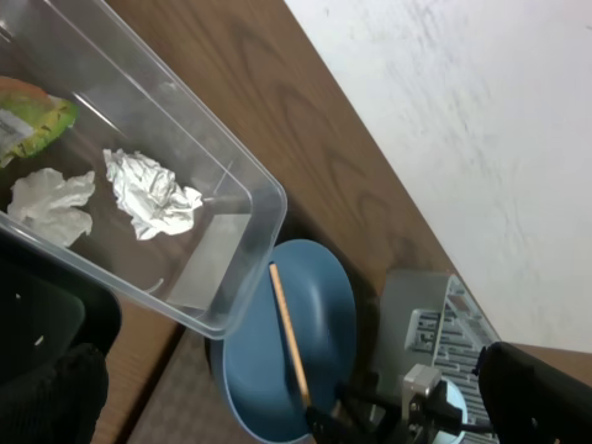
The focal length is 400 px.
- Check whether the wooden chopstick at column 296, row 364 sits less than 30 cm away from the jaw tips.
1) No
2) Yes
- 1
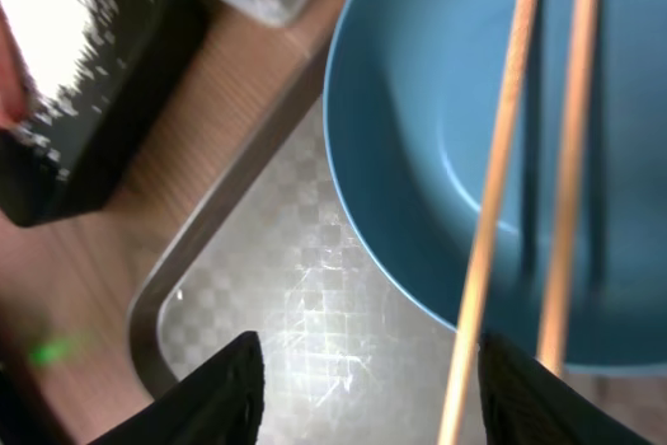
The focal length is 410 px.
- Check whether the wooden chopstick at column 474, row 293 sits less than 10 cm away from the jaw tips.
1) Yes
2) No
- 1
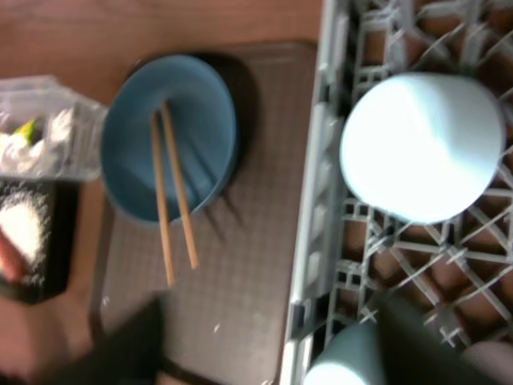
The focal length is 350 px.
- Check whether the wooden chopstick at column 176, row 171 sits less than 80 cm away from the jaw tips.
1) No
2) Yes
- 2
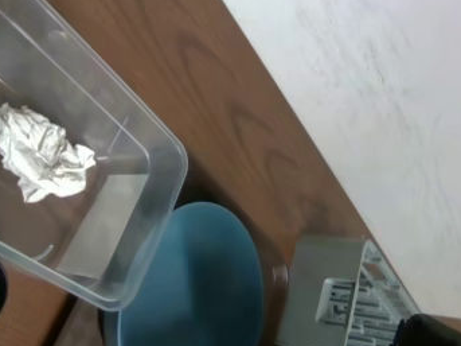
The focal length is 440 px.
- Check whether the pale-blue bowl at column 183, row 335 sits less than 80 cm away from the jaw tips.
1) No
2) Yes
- 2
